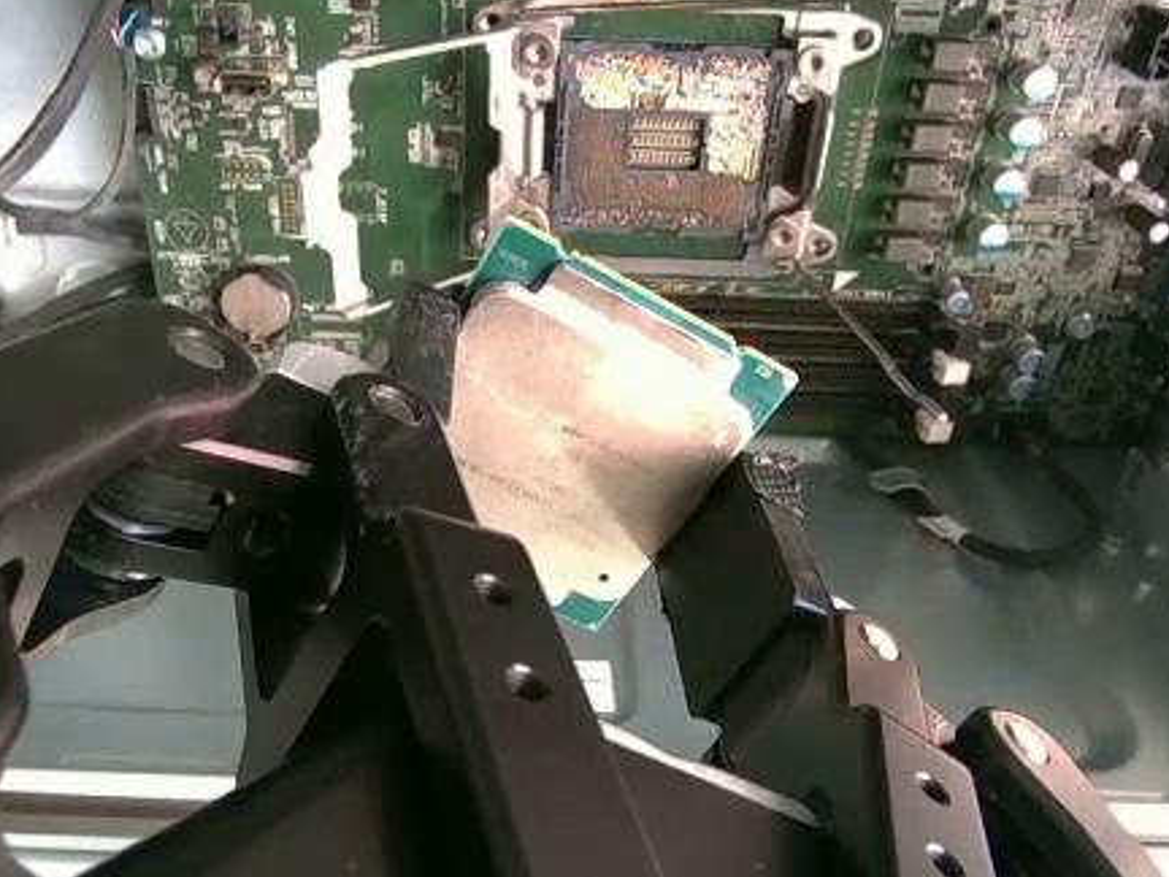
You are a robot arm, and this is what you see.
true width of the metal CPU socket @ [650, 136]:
58 millimeters.
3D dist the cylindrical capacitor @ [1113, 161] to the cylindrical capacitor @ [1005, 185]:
29 millimeters.
